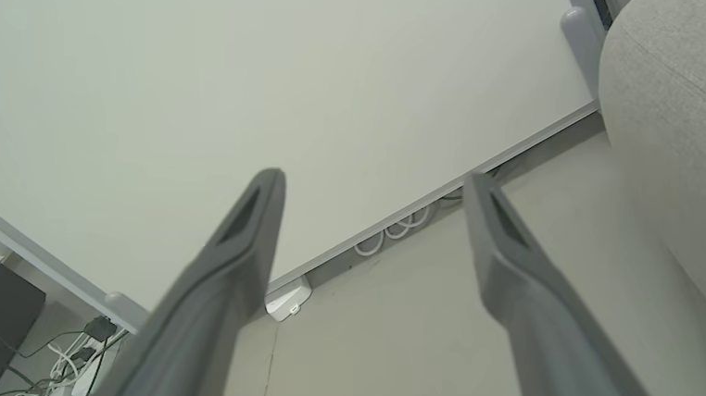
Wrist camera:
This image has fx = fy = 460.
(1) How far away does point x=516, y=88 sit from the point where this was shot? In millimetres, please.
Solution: 685 mm
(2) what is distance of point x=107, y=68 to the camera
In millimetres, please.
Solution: 646 mm
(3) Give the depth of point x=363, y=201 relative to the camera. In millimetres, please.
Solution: 801 mm
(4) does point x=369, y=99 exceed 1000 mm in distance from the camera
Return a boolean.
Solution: false
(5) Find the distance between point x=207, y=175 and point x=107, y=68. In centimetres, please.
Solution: 21.5 cm
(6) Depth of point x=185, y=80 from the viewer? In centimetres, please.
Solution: 66.0 cm
